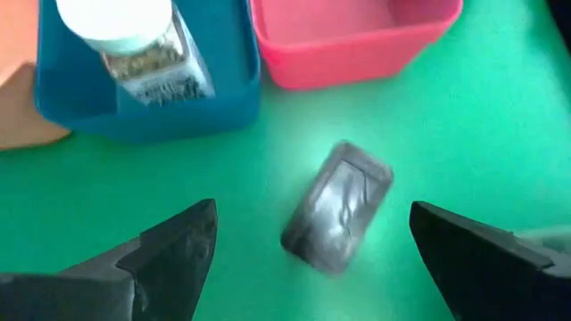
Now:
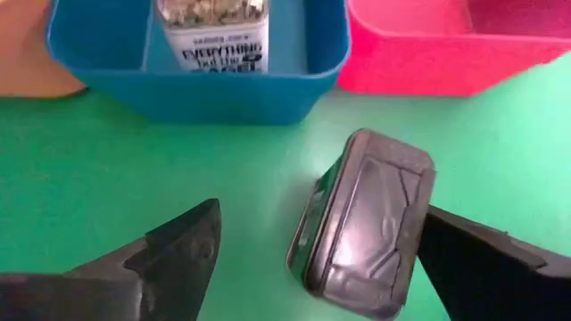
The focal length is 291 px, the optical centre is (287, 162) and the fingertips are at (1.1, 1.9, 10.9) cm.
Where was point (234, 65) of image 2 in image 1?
[179, 92]
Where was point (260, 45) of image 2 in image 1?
[193, 75]
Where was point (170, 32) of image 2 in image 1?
[123, 82]
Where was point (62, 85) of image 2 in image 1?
[54, 132]
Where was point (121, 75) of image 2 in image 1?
[98, 119]
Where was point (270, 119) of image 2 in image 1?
[226, 127]
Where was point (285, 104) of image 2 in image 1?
[233, 114]
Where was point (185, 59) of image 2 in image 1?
[140, 97]
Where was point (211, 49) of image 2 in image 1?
[157, 86]
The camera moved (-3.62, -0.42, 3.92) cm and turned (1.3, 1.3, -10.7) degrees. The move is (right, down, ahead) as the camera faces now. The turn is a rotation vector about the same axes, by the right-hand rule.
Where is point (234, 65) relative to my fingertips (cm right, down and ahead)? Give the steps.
In image 1: (179, 92)
Lens distortion: small
Without the rotation = (179, 92) rotated by (-1.3, -1.3, 10.7) degrees = (186, 79)
Shift in x = 186 - 234 = -48 px
Pixels from centre = 186 - 287 = -101 px
Depth = (focal length * move right - pixels from centre * move ahead) / shift = (291 * (-3.62) - (-101) * 3.92) / (-48) = (-1053.42 - (-395.92)) / (-48) = -657.5 / (-48) = 13.7 cm
Right of the camera = (x - centre x) * depth / focal length = (234 - 287) * 13.7 / 291 = -2.5 cm
Down from the camera = (y - centre y) * depth / focal length = (65 - 162) * 13.7 / 291 = -4.6 cm
Offset = (right, down, depth) - fingertips = (-2.5, -4.6, 13.7) - (1.1, 1.9, 10.9) = (-3.6, -6.5, 2.8) cm
Between the fingers? no
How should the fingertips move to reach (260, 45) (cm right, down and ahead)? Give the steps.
In image 1: (193, 75)
Lens distortion: small
Without the rotation = (193, 75) rotated by (-1.3, -1.3, 10.7) degrees = (204, 65)
Shift in x = 204 - 260 = -56 px
Pixels from centre = 204 - 287 = -83 px
Depth = (focal length * move right - pixels from centre * move ahead) / shift = (291 * (-3.62) - (-83) * 3.92) / (-56) = (-1053.42 - (-325.36)) / (-56) = -728.06 / (-56) = 13.0 cm
Right of the camera = (x - centre x) * depth / focal length = (260 - 287) * 13.0 / 291 = -1.2 cm
Down from the camera = (y - centre y) * depth / focal length = (45 - 162) * 13.0 / 291 = -5.2 cm
Offset = (right, down, depth) - fingertips = (-1.2, -5.2, 13.0) - (1.1, 1.9, 10.9) = (-2.3, -7.1, 2.1) cm
Between the fingers? no
